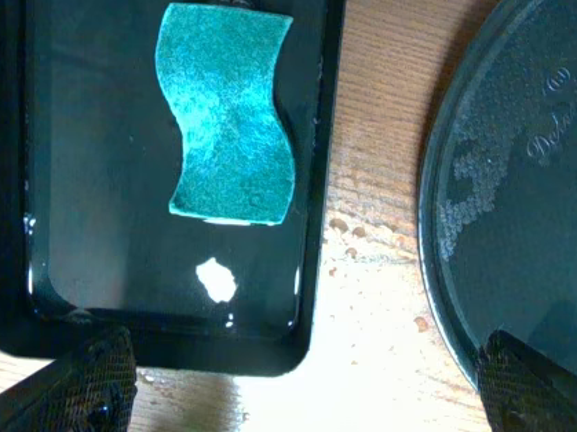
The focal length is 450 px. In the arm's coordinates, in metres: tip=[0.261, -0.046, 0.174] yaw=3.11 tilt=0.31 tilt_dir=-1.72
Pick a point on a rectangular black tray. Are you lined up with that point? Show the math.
Rectangular black tray: pixel (88, 256)
Spot straight below the gripper: (294, 207)
Error right in the picture ≈ -0.129 m
Error up in the picture ≈ -0.033 m
Picture right, in the arm's axes = (cos(yaw), sin(yaw)) = (cos(3.11), sin(3.11)) = (-1.000, 0.032)
Picture up, in the arm's axes = (-sin(yaw), cos(yaw)) = (-0.032, -1.000)
Move = error right * picture right + error up * picture up = -0.129 * (-1.000, 0.032) + (-0.033) * (-0.032, -1.000) = (0.130, 0.029) m
New position = tip + move = (0.261, -0.046) + (0.130, 0.029) = (0.391, -0.017) m
Length of the move = sqrt(0.130^2 + 0.029^2) = 0.133 m
Lined up (within 0.02 m)? 0.133 >= 0.02, so no
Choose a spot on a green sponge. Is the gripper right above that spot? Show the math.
Green sponge: pixel (219, 41)
Spot straight below the gripper: (294, 207)
Error right in the picture ≈ -0.040 m
Error up in the picture ≈ 0.092 m
Picture right, in the arm's axes = (cos(yaw), sin(yaw)) = (cos(3.11), sin(3.11)) = (-1.000, 0.032)
Picture up, in the arm's axes = (-sin(yaw), cos(yaw)) = (-0.032, -1.000)
Move = error right * picture right + error up * picture up = -0.040 * (-1.000, 0.032) + 0.092 * (-0.032, -1.000) = (0.037, -0.093) m
New position = tip + move = (0.261, -0.046) + (0.037, -0.093) = (0.298, -0.139) m
Length of the move = sqrt(0.037^2 + (-0.093)^2) = 0.100 m
Lined up (within 0.02 m)? 0.100 >= 0.02, so no
